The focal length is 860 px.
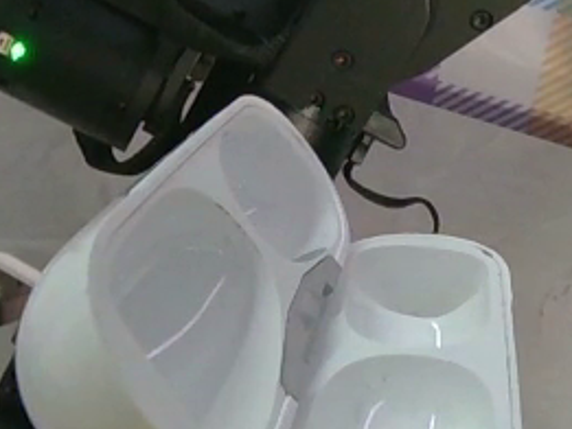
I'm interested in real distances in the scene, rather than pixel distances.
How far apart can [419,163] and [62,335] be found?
0.556m

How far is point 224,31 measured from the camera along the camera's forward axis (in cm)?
26.5

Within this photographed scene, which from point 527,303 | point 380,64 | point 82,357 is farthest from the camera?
point 527,303

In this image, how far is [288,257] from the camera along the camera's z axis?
93 millimetres

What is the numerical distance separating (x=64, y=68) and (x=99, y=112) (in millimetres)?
17

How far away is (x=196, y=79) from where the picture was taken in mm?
288

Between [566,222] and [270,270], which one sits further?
[566,222]

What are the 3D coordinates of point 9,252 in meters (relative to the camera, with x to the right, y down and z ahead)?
(-0.095, 0.013, 0.312)

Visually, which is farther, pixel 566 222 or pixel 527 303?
pixel 566 222

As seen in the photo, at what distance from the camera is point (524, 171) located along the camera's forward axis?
0.612 meters

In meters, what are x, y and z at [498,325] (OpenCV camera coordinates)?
(0.022, 0.012, 0.089)

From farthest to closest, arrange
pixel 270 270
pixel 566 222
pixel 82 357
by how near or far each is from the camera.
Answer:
pixel 566 222, pixel 270 270, pixel 82 357

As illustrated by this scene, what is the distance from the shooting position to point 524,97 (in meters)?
0.731

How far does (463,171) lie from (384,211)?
0.085 metres

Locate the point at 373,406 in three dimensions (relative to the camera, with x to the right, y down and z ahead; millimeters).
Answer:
(8, 17, 79)

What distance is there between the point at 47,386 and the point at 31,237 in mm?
452

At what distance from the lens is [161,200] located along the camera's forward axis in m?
0.081

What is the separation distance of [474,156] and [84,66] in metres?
0.409

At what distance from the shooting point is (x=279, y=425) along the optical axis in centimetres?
7.6

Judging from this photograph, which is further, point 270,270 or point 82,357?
point 270,270

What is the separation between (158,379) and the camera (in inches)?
2.77

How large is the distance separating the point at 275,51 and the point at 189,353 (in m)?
0.190

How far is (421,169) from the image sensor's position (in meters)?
0.603
